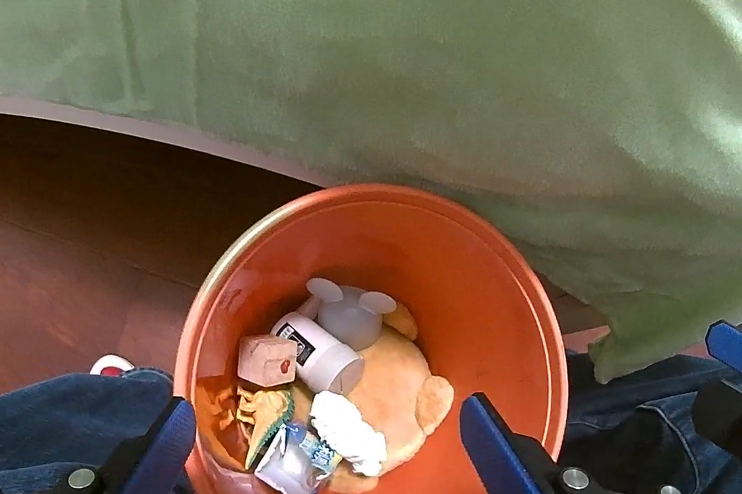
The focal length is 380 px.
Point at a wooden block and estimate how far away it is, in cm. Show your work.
Position in the image: (266, 359)
Edge pixels: (239, 359), (295, 363)
Size in pixels = sqrt((295 - 239)^2 + (363 - 359)^2) = 56 px
Physical size ≈ 4.6 cm
Distance = focal length * physical size / size in pixels = 380 * 4.6 / 56 = 31.2 cm
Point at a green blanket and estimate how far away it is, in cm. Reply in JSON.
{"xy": [584, 70], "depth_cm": 11.1}
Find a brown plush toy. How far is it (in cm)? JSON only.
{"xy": [397, 396], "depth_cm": 34.7}
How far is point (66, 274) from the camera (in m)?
0.429
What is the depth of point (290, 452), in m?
0.278
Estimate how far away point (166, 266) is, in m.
0.452
